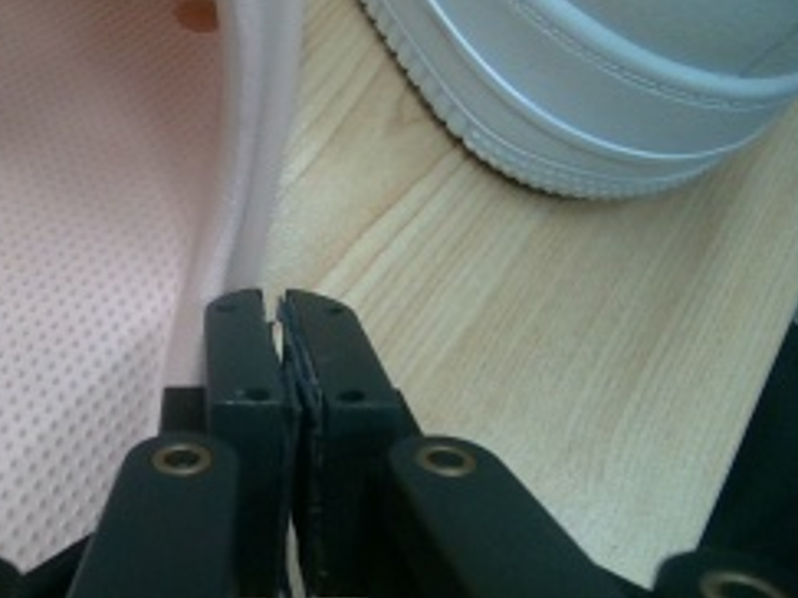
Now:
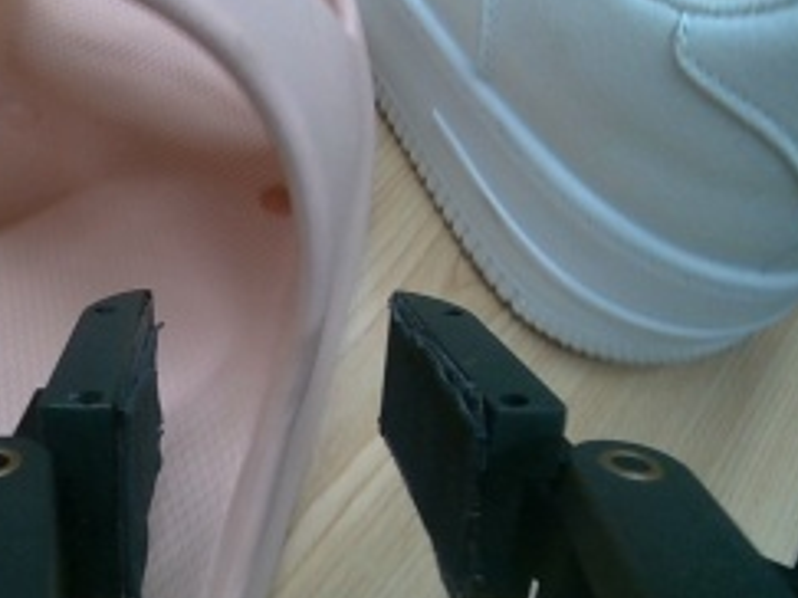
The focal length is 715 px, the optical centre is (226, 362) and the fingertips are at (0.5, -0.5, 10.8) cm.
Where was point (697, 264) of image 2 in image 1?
[671, 68]
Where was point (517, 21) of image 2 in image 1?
out of view
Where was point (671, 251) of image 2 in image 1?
[642, 54]
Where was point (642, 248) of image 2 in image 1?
[609, 52]
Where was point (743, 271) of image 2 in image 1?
[722, 74]
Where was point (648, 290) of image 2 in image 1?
[615, 107]
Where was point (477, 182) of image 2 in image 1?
out of view
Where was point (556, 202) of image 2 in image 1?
[514, 6]
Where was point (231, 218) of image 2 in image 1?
[144, 38]
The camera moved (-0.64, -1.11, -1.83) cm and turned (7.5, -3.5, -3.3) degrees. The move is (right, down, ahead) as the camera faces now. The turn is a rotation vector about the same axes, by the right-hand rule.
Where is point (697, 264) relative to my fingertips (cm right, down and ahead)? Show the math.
In image 1: (671, 68)
Lens distortion: small
Without the rotation = (671, 68) rotated by (-7.5, 3.5, 3.3) degrees = (727, 190)
Parallax in y = 190 − 264 = -74 px
Pixels from centre = 190 − 362 = -172 px
Depth = (focal length × move down − pixels from centre × move ahead) / parallax = (715 × (-1.11) − (-172) × (-1.83)) / (-74) = (-793.65 − 314.76) / (-74) = -1108.41 / (-74) = 15.0 cm
Right of the camera = (x − centre x) × depth / focal length = (697 − 226) × 15.0 / 715 = 9.9 cm
Down from the camera = (y − centre y) × depth / focal length = (264 − 362) × 15.0 / 715 = -2.1 cm
From the fingertips = (right, down, depth) − fingertips = (9.9, -2.1, 15.0) − (0.5, -0.5, 10.8) = (9.4, -1.6, 4.2) cm
Would closing now pinch that exact spot? no
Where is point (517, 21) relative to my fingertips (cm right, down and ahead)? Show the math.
In image 1: out of view, so can't triangulate
Estimated depth ≈ 15.5 cm
Right of the camera = (x − centre x) × depth / focal length = (517 − 226) × 15.5 / 715 = 6.3 cm
Down from the camera = (y − centre y) × depth / focal length = (21 − 362) × 15.5 / 715 = -7.4 cm
From the fingertips = (right, down, depth) − fingertips = (6.3, -7.4, 15.5) − (0.5, -0.5, 10.8) = (5.8, -6.9, 4.7) cm
Would closing now pinch that exact spot? no
